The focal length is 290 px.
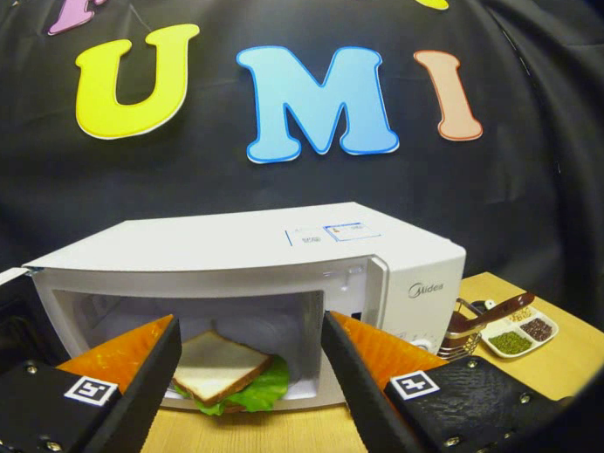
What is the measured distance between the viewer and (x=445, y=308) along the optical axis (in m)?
0.215

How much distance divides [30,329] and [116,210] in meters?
0.414

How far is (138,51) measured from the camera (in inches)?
17.70

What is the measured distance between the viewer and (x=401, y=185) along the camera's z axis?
23.96 inches

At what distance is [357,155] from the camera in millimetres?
582

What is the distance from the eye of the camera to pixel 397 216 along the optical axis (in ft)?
2.023

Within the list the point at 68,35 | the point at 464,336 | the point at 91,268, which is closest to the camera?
the point at 91,268

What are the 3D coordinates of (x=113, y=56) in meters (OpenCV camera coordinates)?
(-0.431, -0.462, 0.435)

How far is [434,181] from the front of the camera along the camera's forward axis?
0.622 metres

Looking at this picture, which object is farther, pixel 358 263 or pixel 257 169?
pixel 257 169

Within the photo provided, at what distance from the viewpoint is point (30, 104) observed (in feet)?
1.319

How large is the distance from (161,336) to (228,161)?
1.575ft

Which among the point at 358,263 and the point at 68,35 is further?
the point at 68,35

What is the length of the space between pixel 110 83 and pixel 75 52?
20.3 cm

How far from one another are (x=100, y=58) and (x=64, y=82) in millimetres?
125

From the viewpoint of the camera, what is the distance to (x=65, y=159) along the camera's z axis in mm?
458

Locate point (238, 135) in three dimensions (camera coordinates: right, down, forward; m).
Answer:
(-0.125, -0.210, 0.532)

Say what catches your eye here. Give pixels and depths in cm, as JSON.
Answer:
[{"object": "sandwich", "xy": [230, 381], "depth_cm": 24.6}, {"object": "microwave oven", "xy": [246, 279], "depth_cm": 21.4}]
